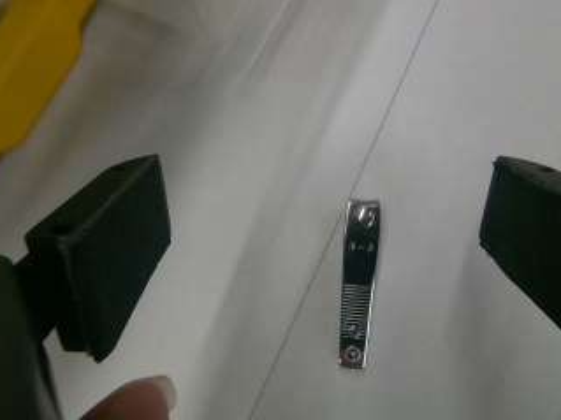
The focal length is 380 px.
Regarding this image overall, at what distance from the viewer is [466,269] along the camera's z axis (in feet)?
0.43

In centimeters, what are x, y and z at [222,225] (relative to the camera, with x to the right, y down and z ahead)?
(-2.2, 0.6, 14.8)

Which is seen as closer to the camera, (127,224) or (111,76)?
(127,224)

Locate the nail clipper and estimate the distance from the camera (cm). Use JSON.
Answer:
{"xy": [359, 285], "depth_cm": 13.0}

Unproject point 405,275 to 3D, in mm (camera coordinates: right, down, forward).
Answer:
(45, 23, 135)

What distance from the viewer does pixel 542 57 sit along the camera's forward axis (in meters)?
0.14

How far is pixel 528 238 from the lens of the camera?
0.08 meters

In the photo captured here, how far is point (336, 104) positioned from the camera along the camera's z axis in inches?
5.97

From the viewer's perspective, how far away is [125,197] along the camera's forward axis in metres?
0.08

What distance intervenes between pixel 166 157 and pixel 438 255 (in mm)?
112

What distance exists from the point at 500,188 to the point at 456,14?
101 millimetres

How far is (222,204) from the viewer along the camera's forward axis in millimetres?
150

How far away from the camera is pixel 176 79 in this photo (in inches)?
6.46

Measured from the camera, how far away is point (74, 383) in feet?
0.47

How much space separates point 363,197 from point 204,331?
0.251ft

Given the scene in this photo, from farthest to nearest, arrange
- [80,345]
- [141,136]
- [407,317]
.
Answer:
[141,136] → [407,317] → [80,345]

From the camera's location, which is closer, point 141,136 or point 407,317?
point 407,317
